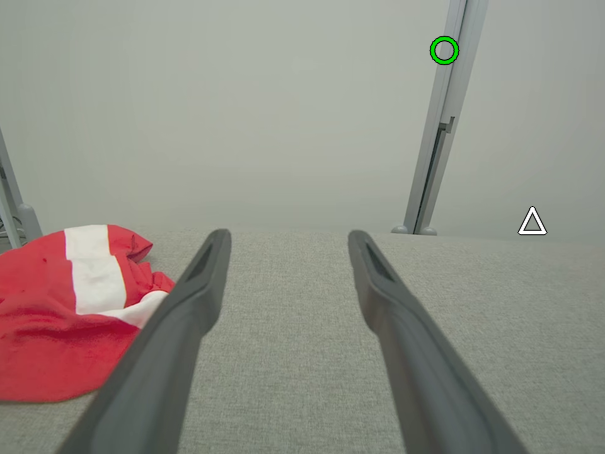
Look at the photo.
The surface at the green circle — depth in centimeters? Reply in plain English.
Seen from the camera, the surface at the green circle lies at a depth of 58.7 centimetres.
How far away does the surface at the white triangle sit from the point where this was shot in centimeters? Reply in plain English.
The distance between the camera and the surface at the white triangle comes out to 73.8 centimetres.
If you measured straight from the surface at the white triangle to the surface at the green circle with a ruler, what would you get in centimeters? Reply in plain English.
Straight-line distance, the surface at the white triangle to the surface at the green circle: 45.8 centimetres.
